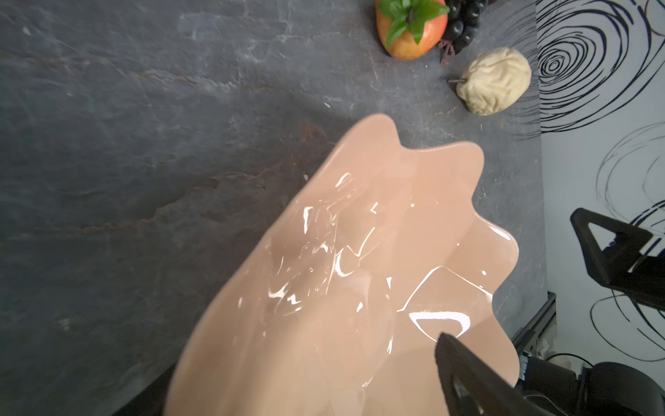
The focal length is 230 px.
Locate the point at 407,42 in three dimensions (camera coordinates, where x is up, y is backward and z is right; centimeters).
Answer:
(12.1, -17.7, 5.9)

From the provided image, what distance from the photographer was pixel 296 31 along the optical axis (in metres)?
0.152

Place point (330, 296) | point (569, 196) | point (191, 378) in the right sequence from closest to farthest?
point (191, 378) < point (330, 296) < point (569, 196)

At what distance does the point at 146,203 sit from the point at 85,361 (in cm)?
6.2

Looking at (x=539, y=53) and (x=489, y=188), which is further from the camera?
(x=539, y=53)

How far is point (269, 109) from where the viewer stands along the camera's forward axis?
0.459 ft

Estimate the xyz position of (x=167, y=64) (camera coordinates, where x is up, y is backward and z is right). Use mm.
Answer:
(65, -110, -77)

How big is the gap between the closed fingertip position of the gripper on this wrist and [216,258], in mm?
70

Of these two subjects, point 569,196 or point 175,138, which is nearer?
point 175,138

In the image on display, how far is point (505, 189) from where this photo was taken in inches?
15.17

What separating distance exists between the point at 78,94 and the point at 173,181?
1.72 inches

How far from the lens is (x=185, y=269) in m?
0.113

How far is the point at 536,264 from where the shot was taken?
48.9 cm

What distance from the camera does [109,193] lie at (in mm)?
97

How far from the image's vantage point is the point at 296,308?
13.9cm

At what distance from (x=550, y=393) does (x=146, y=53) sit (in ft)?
1.811

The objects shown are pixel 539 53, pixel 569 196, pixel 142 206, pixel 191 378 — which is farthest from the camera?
pixel 539 53

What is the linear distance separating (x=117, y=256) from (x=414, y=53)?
0.741 ft

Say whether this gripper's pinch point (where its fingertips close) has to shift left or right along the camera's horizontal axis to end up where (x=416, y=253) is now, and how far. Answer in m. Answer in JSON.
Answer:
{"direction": "right", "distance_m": 0.075}

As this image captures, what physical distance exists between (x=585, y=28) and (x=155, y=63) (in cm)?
82.8

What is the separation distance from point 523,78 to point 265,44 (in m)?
0.284

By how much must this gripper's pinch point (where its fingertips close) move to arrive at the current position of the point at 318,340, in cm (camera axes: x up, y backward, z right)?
(-2.6, -5.5, -0.7)

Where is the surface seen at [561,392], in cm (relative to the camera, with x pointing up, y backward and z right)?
(-23.5, -32.3, 32.3)

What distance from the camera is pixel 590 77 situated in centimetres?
51.1

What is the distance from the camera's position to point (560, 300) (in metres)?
0.558

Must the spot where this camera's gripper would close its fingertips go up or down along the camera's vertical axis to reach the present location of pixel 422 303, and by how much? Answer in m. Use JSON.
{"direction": "down", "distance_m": 0.025}

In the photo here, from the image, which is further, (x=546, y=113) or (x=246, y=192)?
(x=546, y=113)
